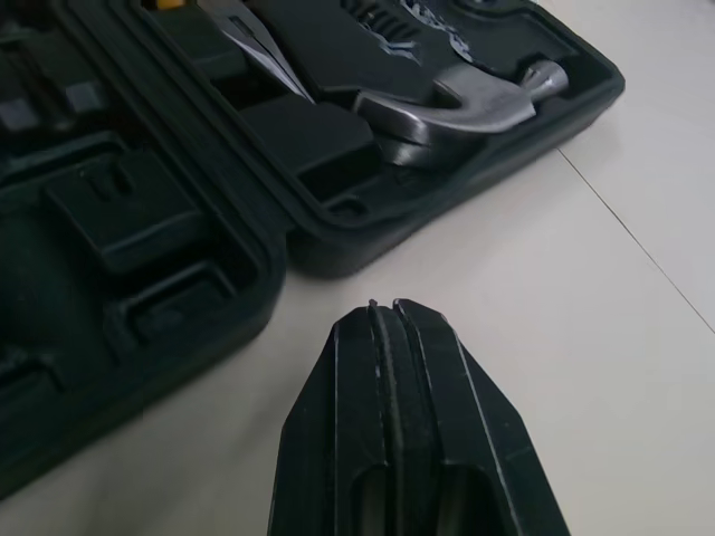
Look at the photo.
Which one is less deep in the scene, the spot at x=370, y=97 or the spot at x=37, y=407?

the spot at x=37, y=407

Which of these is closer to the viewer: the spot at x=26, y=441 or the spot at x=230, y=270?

the spot at x=26, y=441

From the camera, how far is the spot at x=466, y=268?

about 16.3 centimeters

